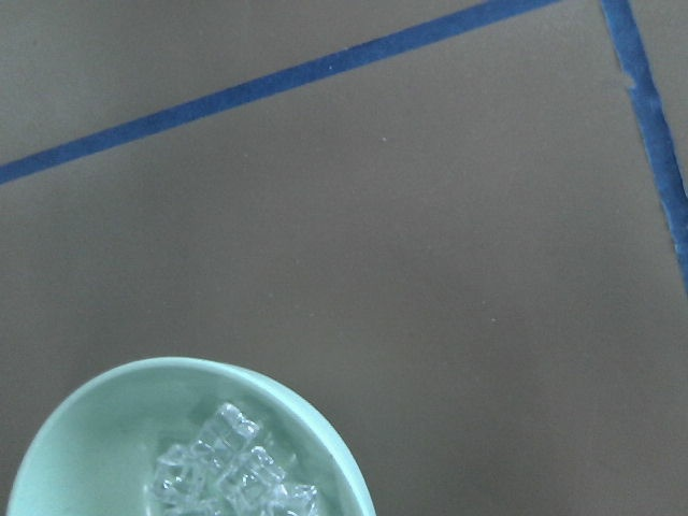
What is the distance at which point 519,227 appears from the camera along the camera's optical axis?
0.195 metres

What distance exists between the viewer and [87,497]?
19.8 cm

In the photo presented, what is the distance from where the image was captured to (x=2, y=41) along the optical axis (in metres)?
0.271

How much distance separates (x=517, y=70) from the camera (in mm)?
200

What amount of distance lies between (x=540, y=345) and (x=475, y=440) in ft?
0.146

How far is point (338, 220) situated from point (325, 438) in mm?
88

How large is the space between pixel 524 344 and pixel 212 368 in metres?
0.118

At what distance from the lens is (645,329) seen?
0.596ft

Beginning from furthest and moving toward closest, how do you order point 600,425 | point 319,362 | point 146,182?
point 146,182
point 319,362
point 600,425

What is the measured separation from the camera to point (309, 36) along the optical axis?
0.736 ft

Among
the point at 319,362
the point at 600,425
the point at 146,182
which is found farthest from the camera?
the point at 146,182

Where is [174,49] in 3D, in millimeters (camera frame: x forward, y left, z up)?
(242, 83, 101)

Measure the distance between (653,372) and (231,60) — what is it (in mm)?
219

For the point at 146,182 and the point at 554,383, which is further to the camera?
the point at 146,182

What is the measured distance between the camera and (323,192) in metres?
0.217

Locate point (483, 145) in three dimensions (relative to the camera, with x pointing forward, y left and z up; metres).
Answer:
(0.201, -0.056, 0.045)

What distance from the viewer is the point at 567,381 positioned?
187 millimetres

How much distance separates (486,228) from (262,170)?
0.101 metres

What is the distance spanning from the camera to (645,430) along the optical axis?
0.588 feet

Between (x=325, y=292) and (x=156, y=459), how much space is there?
4.00 inches

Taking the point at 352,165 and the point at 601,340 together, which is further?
the point at 352,165

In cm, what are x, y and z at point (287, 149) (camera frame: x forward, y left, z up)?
(22.3, 2.6, 4.8)

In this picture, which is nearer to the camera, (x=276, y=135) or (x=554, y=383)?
(x=554, y=383)
